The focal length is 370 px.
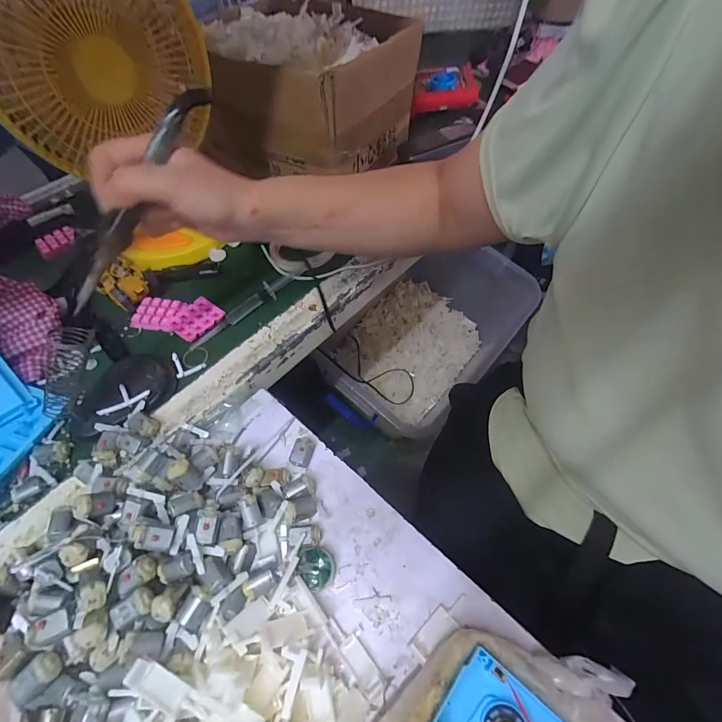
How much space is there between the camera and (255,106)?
504 mm

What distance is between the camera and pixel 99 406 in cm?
38.5

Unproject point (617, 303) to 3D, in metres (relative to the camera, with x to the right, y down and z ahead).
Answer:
(0.147, -0.032, 0.215)

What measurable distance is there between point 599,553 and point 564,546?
2.9cm

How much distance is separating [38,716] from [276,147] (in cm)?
65.1

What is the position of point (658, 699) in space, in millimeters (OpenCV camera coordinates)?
(267, 305, 329)

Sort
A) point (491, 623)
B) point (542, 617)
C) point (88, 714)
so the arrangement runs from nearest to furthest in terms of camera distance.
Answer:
point (88, 714)
point (491, 623)
point (542, 617)

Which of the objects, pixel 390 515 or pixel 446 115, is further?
pixel 446 115

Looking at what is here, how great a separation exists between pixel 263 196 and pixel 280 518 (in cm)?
28.1

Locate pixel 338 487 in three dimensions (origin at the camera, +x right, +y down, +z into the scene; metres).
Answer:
(-0.023, 0.124, 0.355)

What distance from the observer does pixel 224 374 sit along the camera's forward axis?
413 mm

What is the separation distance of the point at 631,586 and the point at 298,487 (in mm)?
320

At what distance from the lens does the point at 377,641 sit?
0.948 feet

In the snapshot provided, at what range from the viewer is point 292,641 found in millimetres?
269

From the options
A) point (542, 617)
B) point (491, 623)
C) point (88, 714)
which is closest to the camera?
point (88, 714)

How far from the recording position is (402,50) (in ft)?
1.754

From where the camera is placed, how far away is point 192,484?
32.7 centimetres

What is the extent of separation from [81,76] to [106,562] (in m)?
0.451

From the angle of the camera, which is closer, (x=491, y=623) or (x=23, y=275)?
(x=491, y=623)

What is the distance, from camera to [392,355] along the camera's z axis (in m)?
1.040

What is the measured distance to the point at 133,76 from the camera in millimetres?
380

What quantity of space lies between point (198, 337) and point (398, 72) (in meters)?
0.482

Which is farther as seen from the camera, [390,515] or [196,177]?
[390,515]
